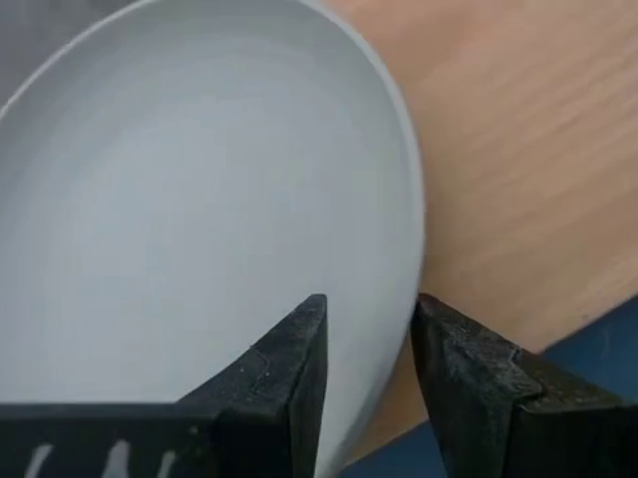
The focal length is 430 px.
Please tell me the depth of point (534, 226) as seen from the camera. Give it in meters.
0.115 m
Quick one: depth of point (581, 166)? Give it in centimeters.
11.6 cm
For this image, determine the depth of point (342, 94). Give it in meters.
0.136 m
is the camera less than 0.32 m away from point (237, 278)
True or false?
True
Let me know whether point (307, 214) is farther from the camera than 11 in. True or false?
False
